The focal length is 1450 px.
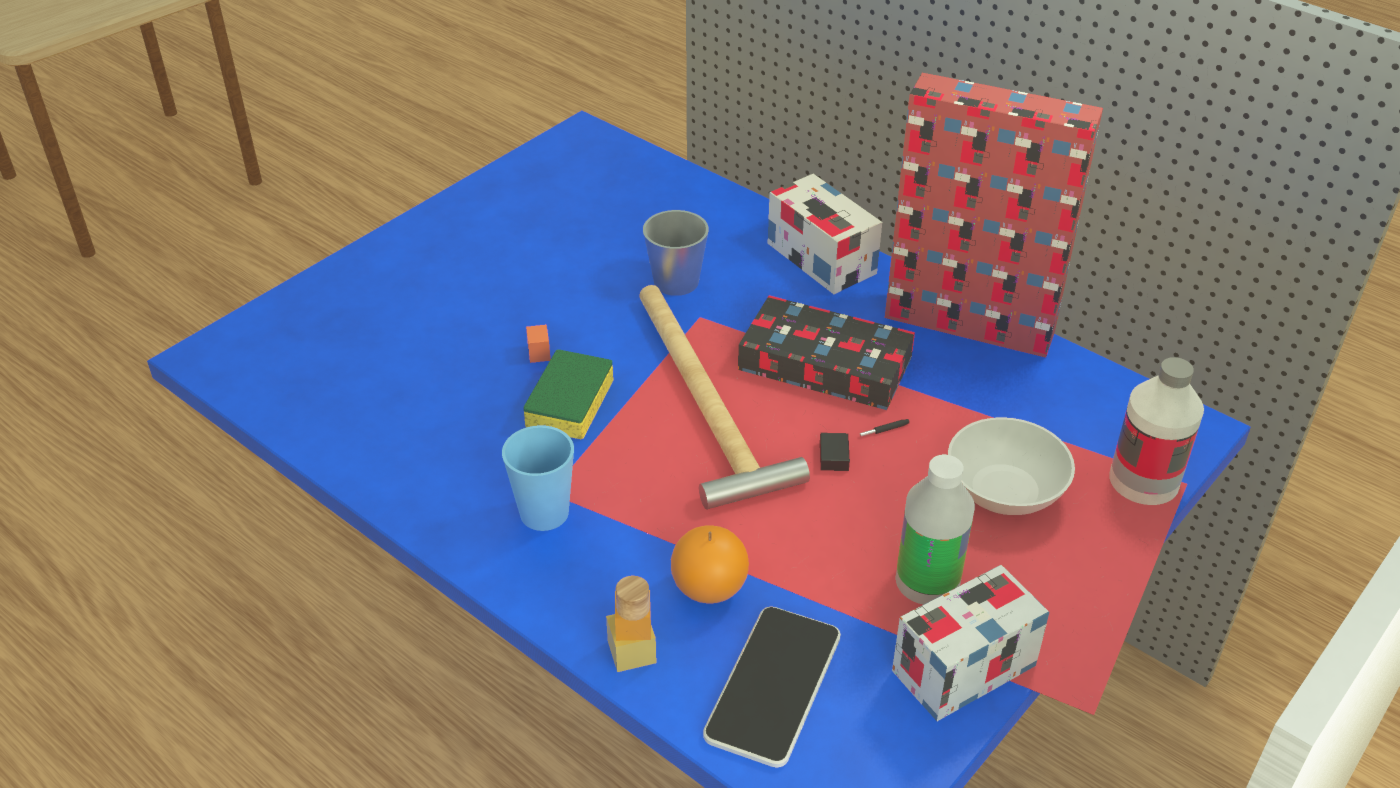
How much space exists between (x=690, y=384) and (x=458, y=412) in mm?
251

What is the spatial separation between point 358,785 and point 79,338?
1.189m

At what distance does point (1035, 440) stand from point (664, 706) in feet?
1.590

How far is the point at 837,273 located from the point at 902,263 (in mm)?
98

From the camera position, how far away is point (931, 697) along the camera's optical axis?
125.2 centimetres

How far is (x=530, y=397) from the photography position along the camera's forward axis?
1528mm

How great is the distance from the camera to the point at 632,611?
1.249 metres

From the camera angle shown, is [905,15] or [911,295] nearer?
[911,295]

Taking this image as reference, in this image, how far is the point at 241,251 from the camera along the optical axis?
9.608 feet

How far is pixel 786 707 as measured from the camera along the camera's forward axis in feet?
4.141

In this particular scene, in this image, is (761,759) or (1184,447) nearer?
(761,759)

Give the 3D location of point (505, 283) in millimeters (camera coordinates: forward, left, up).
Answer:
(1722, 232, 132)

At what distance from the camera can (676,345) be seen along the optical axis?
160.0 centimetres

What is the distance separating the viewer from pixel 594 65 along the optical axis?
348.6 centimetres

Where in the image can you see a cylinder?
(632, 598)

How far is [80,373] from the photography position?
8.697 ft

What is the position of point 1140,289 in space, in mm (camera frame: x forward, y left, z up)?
(1837, -560, 133)

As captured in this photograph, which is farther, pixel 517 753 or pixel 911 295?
pixel 517 753
